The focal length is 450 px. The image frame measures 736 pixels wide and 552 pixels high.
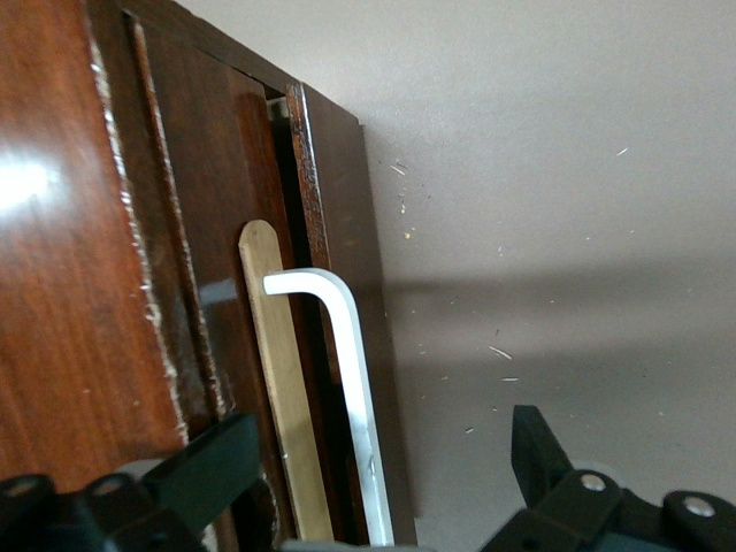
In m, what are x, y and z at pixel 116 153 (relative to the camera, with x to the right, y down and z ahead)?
(-0.066, -0.033, 0.114)

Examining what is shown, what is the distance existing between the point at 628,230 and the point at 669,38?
0.368 ft

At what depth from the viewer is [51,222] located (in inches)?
4.78

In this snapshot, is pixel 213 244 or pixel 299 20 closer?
pixel 213 244

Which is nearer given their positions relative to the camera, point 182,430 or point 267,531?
point 182,430

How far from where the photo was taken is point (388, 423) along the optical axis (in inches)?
11.36

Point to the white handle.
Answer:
[351, 368]

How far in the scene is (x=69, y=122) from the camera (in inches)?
4.50

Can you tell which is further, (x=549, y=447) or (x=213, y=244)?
(x=213, y=244)

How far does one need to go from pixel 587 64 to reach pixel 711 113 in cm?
7.7

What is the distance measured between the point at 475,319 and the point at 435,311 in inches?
1.12

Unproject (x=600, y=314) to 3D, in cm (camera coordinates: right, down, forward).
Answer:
(15.2, 2.2, 29.4)

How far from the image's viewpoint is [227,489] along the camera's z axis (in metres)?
0.125

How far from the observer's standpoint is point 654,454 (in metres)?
0.304

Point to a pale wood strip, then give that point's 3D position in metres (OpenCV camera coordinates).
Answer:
[277,392], at (-0.035, 0.042, 0.166)

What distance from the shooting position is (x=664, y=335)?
0.288 m

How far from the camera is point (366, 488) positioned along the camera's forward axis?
177mm

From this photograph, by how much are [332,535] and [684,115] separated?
0.989 ft

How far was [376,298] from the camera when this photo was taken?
0.973ft
